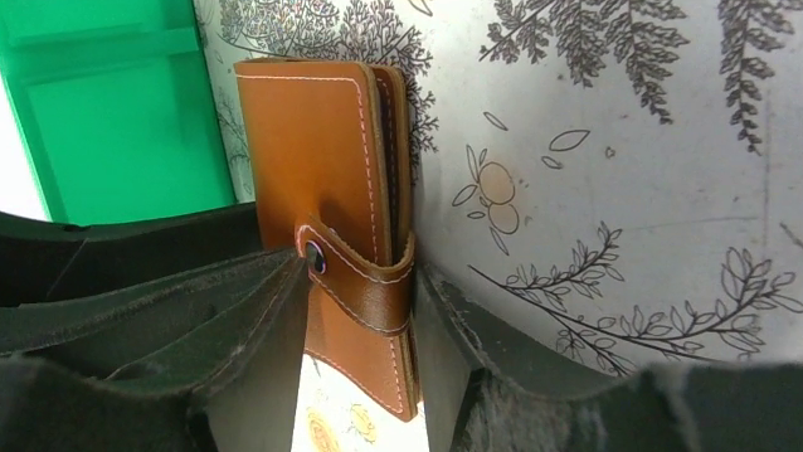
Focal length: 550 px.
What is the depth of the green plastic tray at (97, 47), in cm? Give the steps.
Physical size ≈ 7.8 cm
Edge pixels: (12, 104), (203, 62)
Size in pixels = √((203 - 12)² + (104 - 62)²) = 196 px
Depth = focal length · physical size / size in pixels = 550 · 7.8 / 196 = 21.9 cm
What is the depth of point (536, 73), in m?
0.103
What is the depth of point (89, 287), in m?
0.195
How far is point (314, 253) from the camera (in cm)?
16.1
